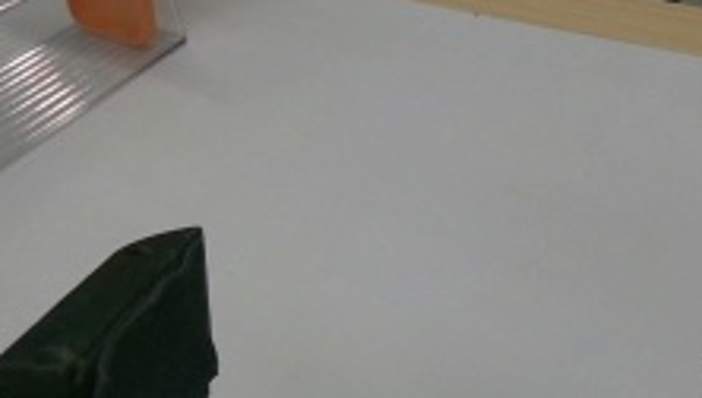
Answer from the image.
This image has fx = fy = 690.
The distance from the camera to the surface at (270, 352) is 264 millimeters.
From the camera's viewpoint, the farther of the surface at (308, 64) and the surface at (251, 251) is the surface at (308, 64).
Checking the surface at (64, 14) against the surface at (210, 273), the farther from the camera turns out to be the surface at (64, 14).
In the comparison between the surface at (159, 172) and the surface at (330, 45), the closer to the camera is the surface at (159, 172).
